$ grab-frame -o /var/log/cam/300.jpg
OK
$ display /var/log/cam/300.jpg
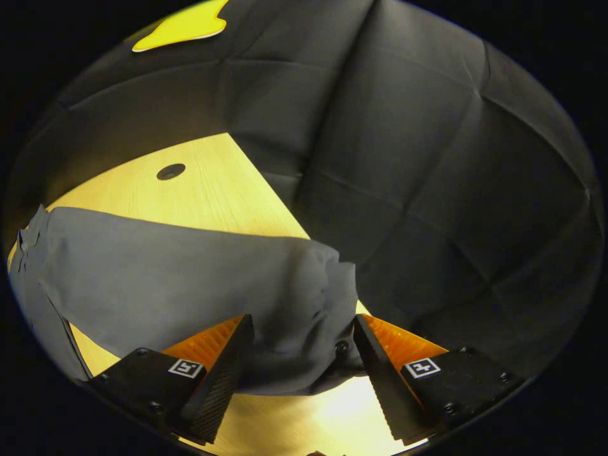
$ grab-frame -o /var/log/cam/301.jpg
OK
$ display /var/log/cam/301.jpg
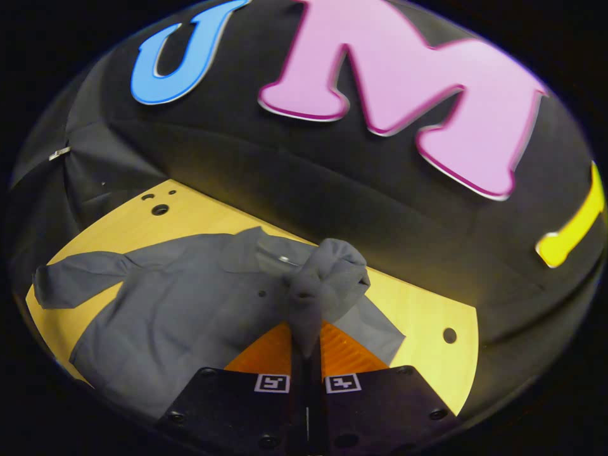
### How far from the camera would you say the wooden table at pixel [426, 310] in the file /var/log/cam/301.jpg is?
353 mm

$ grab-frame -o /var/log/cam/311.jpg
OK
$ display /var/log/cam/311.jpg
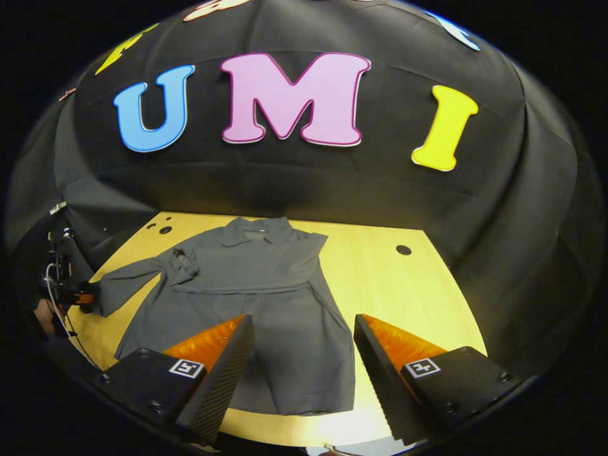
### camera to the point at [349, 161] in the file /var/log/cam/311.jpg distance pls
519 mm

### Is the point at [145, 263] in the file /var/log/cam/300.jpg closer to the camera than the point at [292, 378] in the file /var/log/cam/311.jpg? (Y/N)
Y

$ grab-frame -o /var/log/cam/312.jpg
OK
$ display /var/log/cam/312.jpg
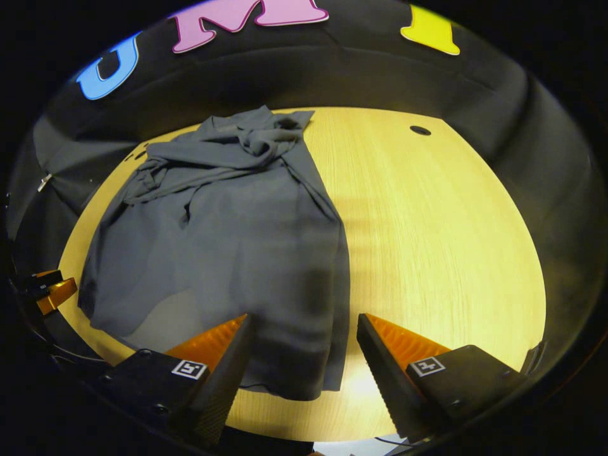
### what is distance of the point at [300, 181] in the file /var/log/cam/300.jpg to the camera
552 mm

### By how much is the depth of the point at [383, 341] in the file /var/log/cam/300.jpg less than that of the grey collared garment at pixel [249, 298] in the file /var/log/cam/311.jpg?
317 mm

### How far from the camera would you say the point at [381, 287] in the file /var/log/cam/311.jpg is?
465 mm

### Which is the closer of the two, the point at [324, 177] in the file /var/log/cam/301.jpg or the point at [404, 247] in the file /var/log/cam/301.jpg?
the point at [324, 177] in the file /var/log/cam/301.jpg

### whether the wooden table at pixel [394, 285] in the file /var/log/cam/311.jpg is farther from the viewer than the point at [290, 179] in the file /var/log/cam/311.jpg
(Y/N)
N

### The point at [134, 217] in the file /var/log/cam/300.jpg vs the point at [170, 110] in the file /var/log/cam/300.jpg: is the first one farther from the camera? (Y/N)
N

